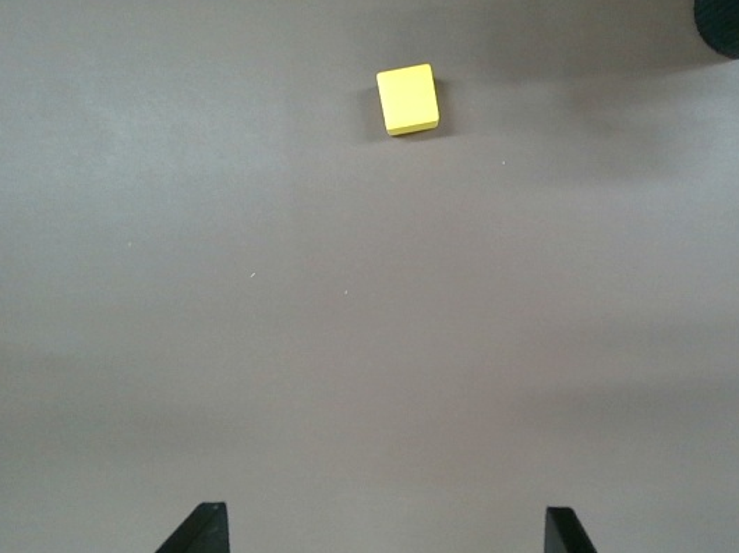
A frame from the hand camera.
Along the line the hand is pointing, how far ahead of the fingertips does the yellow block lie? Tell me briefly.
About 350 mm.
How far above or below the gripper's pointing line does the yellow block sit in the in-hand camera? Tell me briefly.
Just 233 mm up.
